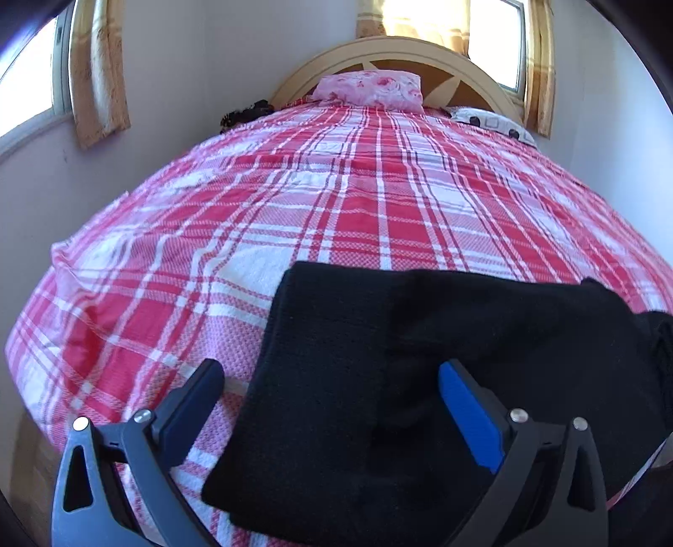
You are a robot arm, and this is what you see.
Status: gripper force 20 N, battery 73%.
From where this photo was taken, how far away is the spot @ (420,358), in inches?
Answer:
About 3.8 inches
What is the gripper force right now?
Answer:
The gripper force is 20 N.
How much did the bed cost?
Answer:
I can't tell what the bed cost from a photo.
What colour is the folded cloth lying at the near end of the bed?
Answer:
The folded cloth is black.
From the camera, how far is the bed @ (358,202), in inches?
Answer:
About 8.7 inches
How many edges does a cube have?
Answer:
Twelve edges
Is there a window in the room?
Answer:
Yes, there is a window in the room.
Let me know the depth of point (382,182). (in inches)
Answer:
About 10.3 inches
How far from the spot @ (420,358) is the bed @ (358,202), in inches?
Answer:
About 6.5 inches
